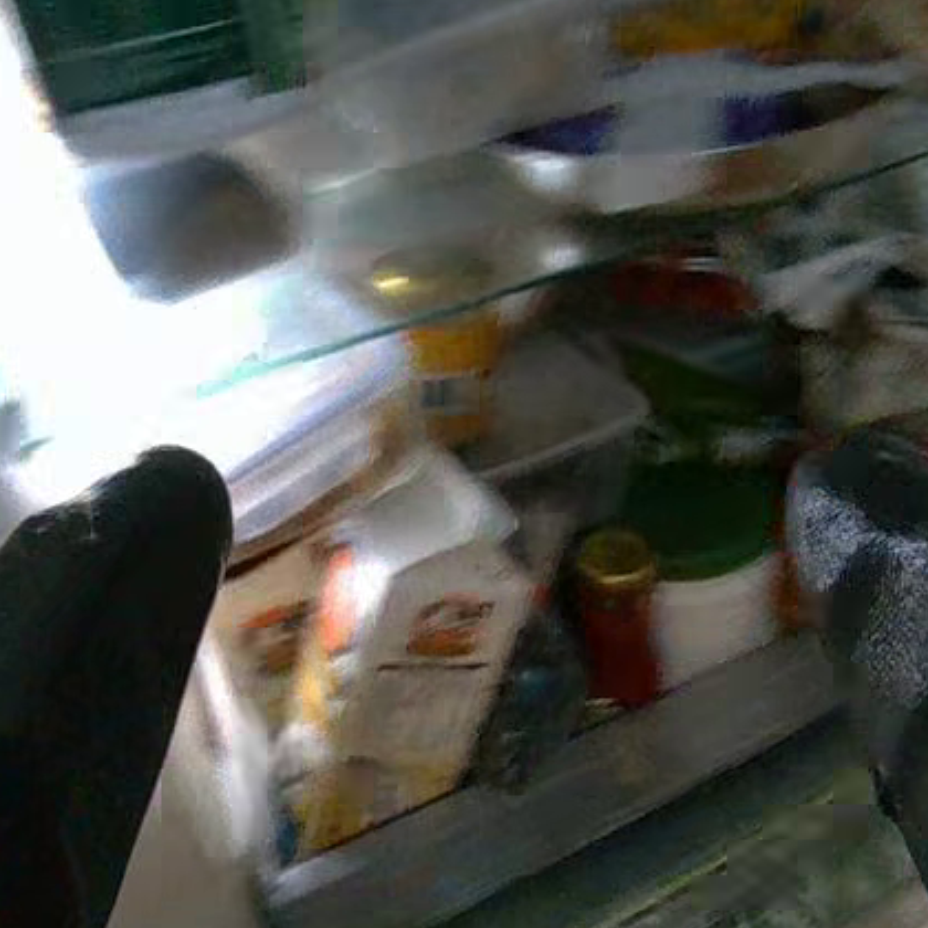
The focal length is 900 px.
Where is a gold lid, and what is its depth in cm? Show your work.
Position in the image: (617, 555)
Edge pixels: (577, 559), (652, 559)
Apparent size = 652 − 577 = 75 px
Actual size ≈ 3.6 cm
Distance = focal length × actual size / apparent size = 900 × 3.6 / 75 = 43.2 cm
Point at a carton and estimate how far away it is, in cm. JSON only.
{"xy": [403, 659], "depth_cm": 38.2}
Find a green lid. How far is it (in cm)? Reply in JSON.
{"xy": [703, 560], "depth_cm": 45.4}
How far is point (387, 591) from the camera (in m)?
0.364
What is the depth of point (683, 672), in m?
0.476
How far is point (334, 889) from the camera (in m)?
0.410
